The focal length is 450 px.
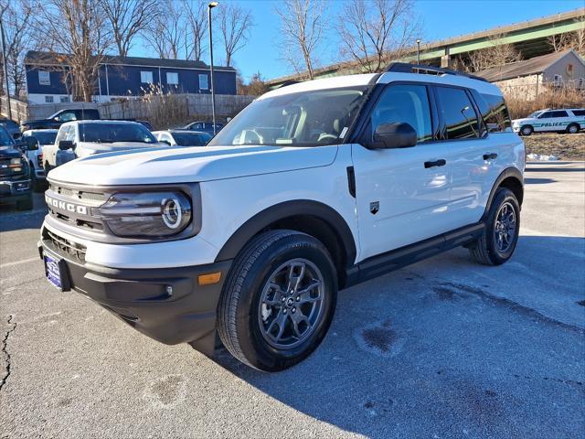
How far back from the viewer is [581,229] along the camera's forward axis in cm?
659

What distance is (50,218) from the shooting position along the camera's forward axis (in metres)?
3.06

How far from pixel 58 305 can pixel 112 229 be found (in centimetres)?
196

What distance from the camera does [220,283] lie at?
2404 mm

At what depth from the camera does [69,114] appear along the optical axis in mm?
26625

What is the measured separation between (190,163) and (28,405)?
5.30 feet

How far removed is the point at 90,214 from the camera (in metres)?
2.47

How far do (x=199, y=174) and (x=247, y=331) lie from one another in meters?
0.92

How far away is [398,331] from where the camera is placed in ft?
11.0

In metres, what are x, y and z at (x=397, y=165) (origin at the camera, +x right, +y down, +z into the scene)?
(0.79, -0.41, 3.36)

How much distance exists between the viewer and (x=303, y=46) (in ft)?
87.2

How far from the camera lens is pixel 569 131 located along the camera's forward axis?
2867 cm

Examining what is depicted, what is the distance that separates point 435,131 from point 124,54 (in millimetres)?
44162

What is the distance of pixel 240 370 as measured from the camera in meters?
2.85

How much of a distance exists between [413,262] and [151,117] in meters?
30.2

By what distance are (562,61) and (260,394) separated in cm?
5270

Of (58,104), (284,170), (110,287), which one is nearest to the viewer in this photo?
(110,287)

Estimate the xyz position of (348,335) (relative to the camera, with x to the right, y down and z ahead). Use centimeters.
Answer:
(42, 85, 329)

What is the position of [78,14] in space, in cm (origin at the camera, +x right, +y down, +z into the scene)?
(-1456, -1394, 3030)

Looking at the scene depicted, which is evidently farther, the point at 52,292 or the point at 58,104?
the point at 58,104

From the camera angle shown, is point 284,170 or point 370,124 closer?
point 284,170

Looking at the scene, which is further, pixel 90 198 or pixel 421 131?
pixel 421 131

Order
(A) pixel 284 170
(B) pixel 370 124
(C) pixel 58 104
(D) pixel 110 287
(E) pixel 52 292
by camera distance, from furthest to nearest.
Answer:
(C) pixel 58 104 → (E) pixel 52 292 → (B) pixel 370 124 → (A) pixel 284 170 → (D) pixel 110 287
